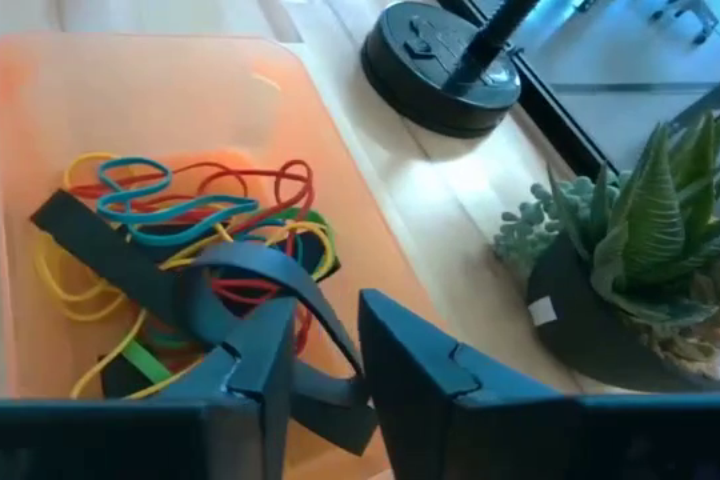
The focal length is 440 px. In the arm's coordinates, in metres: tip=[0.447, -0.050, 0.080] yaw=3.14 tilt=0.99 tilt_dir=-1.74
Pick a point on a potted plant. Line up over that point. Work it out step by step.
Potted plant: at (612, 244)
Where the gripper would land: (267, 402)
Gap right in the image: about 0.135 m
Gap up in the image: about 0.055 m
Image right, in the arm's axes = (cos(yaw), sin(yaw)) = (cos(3.14), sin(3.14)) = (-1.000, 0.002)
Image up, in the arm's axes = (-sin(yaw), cos(yaw)) = (-0.002, -1.000)
Move = gap right * image right + gap up * image up = 0.135 * (-1.000, 0.002) + 0.055 * (-0.002, -1.000) = (-0.135, -0.055) m
Goal = tip + move = (0.447, -0.050) + (-0.135, -0.055) = (0.312, -0.105) m
Distance to move = sqrt((-0.135)^2 + (-0.055)^2) = 0.146 m
Lined up before the move (within 0.02 m)? 0.146 >= 0.02, so no
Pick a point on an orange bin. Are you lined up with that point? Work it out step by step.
Orange bin: at (171, 99)
Where the gripper would land: (267, 402)
Gap right in the image: about -0.060 m
Gap up in the image: about 0.128 m
Image right, in the arm's axes = (cos(yaw), sin(yaw)) = (cos(3.14), sin(3.14)) = (-1.000, 0.002)
Image up, in the arm's axes = (-sin(yaw), cos(yaw)) = (-0.002, -1.000)
Move = gap right * image right + gap up * image up = -0.060 * (-1.000, 0.002) + 0.128 * (-0.002, -1.000) = (0.060, -0.128) m
Goal = tip + move = (0.447, -0.050) + (0.060, -0.128) = (0.507, -0.178) m
Distance to move = sqrt(0.060^2 + (-0.128)^2) = 0.141 m
Lined up (within 0.02 m)? 0.141 >= 0.02, so no
